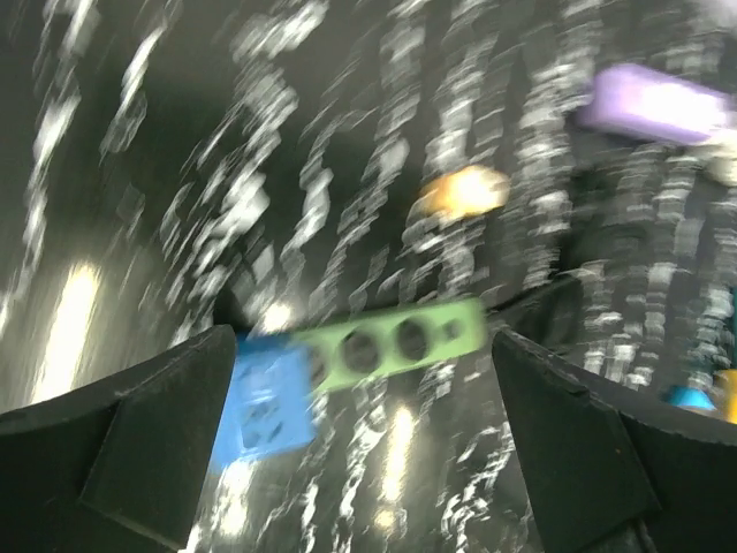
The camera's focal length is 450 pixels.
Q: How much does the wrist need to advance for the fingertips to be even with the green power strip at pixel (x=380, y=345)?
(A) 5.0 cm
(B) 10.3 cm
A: (B) 10.3 cm
